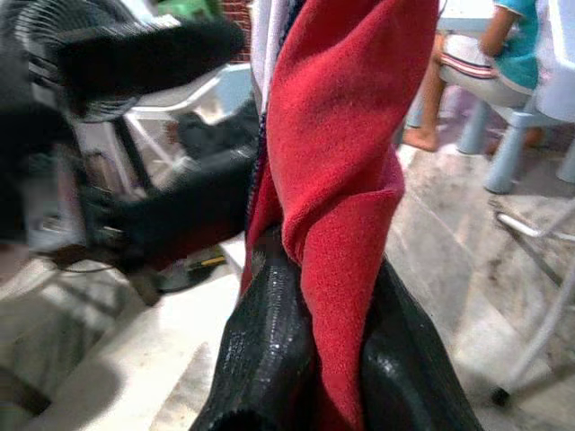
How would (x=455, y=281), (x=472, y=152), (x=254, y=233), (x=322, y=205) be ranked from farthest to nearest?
(x=472, y=152)
(x=455, y=281)
(x=254, y=233)
(x=322, y=205)

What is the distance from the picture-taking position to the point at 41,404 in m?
0.86

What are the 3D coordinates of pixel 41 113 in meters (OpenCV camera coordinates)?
(-0.068, -0.027, 0.101)

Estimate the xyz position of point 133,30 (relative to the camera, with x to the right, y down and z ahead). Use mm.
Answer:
(-56, -65, 132)

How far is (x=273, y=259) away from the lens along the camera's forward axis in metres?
0.07

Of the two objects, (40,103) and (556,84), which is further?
(556,84)

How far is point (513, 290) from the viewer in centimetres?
93.0

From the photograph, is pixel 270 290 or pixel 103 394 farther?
pixel 103 394

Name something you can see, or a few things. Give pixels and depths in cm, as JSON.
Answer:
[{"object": "red garment", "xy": [347, 153], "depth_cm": 5.8}]

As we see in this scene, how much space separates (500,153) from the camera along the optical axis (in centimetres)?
112.4

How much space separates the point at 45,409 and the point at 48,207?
104.1 cm

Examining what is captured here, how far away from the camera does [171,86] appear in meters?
0.15

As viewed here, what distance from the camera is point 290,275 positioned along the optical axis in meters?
0.07

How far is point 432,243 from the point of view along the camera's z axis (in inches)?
41.98

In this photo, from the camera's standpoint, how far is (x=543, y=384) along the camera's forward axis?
0.78 metres

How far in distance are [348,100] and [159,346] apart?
1.01 metres

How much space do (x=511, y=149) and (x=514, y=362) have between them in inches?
24.24
